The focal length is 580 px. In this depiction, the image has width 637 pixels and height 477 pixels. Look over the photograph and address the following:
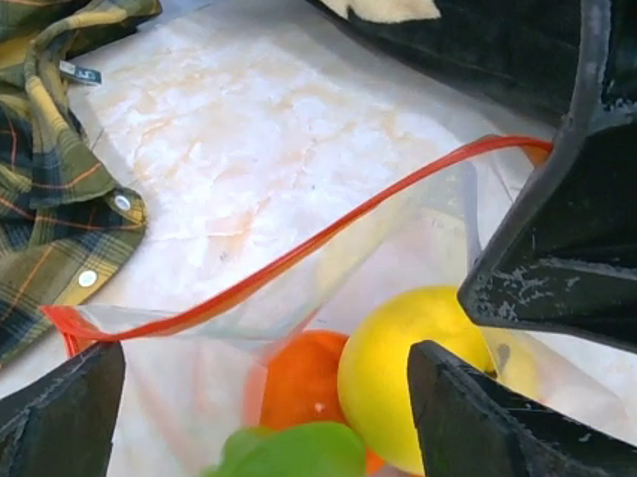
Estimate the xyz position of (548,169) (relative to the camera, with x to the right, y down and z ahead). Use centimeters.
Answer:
(4.2, -1.3, 11.4)

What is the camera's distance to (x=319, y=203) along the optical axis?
0.427 metres

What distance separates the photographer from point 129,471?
1.028 feet

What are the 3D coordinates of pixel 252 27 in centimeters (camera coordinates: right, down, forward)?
(-6.1, -19.1, 54.1)

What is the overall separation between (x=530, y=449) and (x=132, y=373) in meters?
0.305

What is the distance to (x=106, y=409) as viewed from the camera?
129 mm

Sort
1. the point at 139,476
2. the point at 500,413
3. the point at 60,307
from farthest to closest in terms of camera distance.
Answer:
the point at 60,307 > the point at 139,476 > the point at 500,413

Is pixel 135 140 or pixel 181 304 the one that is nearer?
pixel 181 304

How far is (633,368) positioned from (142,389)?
11.62 inches

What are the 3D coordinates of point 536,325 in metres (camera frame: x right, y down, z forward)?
(0.053, 0.022, 0.147)

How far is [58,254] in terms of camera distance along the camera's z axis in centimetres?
37.3

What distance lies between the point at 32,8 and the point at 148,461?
0.370 meters

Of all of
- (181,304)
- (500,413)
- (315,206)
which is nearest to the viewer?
(500,413)

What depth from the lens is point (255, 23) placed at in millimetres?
545

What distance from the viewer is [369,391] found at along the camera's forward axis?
0.230 m

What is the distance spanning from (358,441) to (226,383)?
132 mm

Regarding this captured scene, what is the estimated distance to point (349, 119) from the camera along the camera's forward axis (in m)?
0.476

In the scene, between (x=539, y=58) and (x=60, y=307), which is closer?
(x=60, y=307)

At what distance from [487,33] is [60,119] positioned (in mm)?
297

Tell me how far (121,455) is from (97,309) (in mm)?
100

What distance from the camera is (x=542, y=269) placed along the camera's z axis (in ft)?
0.445

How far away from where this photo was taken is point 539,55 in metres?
0.397

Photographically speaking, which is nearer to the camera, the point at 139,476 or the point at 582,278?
the point at 582,278
